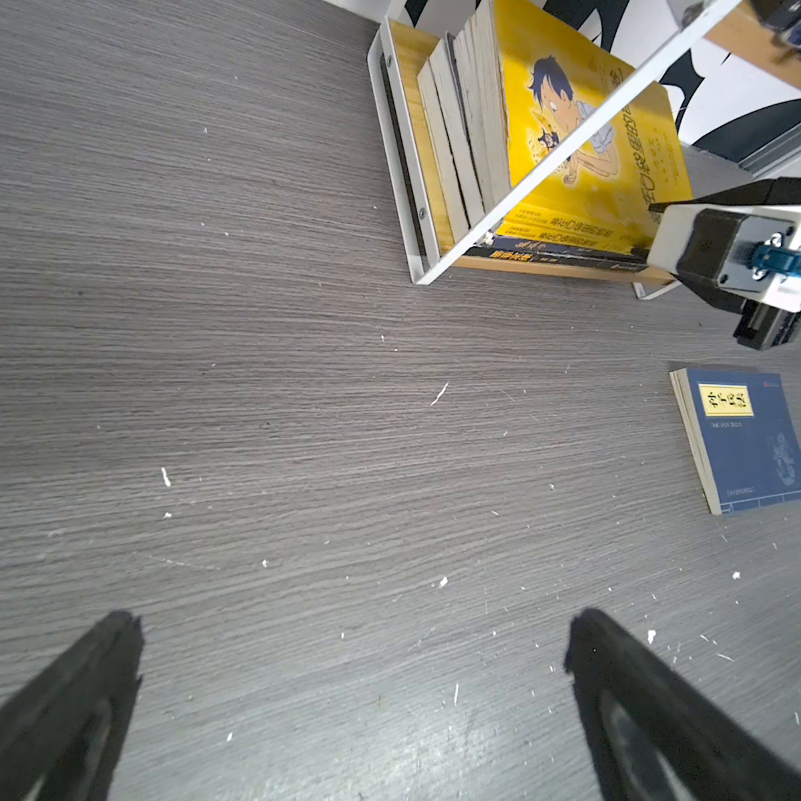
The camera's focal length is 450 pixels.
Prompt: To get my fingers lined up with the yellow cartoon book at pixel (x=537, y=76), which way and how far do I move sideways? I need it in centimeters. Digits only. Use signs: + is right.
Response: 13.0

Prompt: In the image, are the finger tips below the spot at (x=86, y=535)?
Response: yes

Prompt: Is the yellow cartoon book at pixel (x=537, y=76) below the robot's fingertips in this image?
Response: no

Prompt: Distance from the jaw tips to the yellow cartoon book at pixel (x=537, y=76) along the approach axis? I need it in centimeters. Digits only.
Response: 29.6

